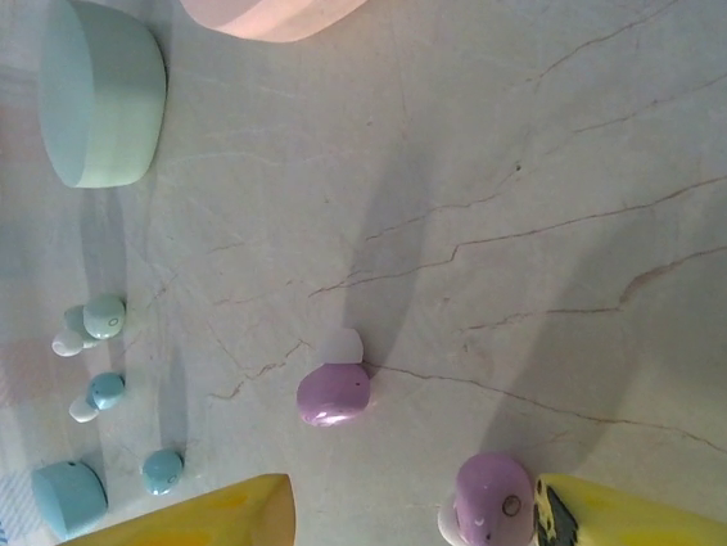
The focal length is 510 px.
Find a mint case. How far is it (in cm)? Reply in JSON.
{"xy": [103, 89], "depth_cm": 14.6}
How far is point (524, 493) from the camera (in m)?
0.099
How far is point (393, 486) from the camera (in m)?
0.133
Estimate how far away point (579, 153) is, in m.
0.085
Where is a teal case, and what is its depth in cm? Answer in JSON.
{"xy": [66, 493], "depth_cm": 29.2}
